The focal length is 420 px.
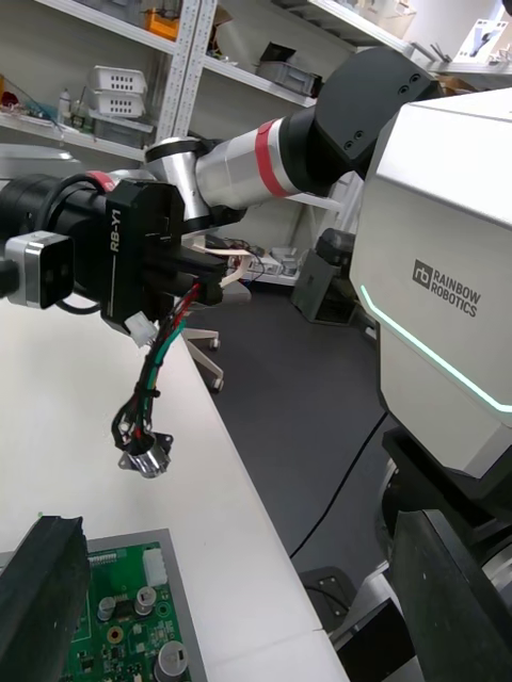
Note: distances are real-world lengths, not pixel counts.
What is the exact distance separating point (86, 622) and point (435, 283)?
0.318m

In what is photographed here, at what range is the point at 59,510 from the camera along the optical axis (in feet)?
1.660

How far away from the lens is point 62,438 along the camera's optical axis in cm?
60.2

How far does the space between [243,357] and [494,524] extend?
2.412 metres

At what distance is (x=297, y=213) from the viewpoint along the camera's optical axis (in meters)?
3.930

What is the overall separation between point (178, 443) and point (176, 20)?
2.679 meters

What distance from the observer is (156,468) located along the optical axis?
1.024 ft

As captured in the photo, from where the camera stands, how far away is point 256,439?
2089 millimetres

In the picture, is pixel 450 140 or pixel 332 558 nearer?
pixel 450 140

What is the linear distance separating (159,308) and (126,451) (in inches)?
4.59

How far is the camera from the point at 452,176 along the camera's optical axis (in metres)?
0.263

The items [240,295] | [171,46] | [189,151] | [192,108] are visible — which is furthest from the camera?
[192,108]

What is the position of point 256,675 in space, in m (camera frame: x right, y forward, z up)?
(0.004, 0.410, -0.334)

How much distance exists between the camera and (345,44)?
302.6 cm

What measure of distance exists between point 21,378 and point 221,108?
2787 millimetres

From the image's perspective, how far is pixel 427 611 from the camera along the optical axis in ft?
0.312

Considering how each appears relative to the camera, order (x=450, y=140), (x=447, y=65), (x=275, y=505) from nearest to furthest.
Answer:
(x=450, y=140) → (x=275, y=505) → (x=447, y=65)

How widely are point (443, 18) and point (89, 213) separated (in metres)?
3.655

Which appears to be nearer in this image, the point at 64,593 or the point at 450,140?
the point at 64,593

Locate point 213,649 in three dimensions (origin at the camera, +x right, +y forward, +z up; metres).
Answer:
(-0.039, 0.419, -0.315)

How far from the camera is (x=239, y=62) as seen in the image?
2828mm

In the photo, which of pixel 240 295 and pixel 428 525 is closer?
pixel 428 525

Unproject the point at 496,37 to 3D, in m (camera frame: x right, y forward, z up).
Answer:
(1.562, 2.650, 1.933)
